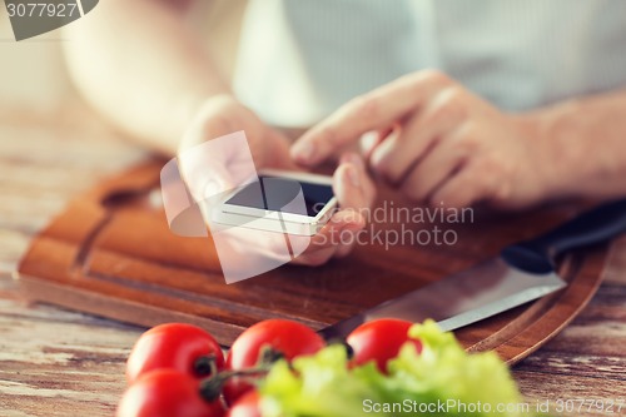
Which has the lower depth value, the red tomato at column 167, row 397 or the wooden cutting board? the red tomato
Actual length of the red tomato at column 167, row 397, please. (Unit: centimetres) approximately 5.2 cm
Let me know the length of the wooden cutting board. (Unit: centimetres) approximately 41.7 cm
